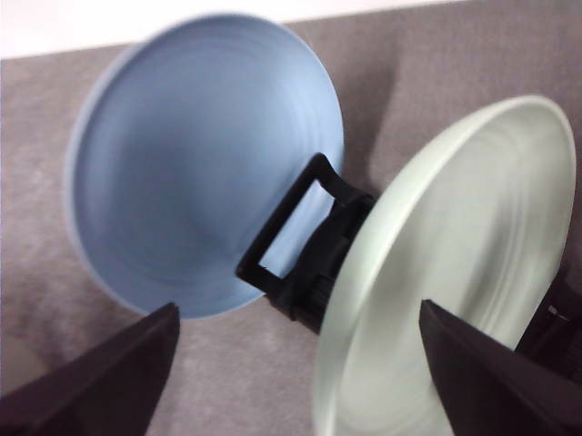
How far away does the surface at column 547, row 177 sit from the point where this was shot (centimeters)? About 22.6 centimeters from the camera.
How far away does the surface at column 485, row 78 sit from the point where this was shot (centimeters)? About 36.0 centimeters from the camera.
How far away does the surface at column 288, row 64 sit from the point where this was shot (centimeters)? About 27.5 centimeters from the camera.
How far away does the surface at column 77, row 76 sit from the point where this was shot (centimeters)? About 55.6 centimeters from the camera.
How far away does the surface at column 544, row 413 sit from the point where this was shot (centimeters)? About 7.1 centimeters from the camera.
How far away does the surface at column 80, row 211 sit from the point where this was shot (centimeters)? About 21.7 centimeters from the camera.
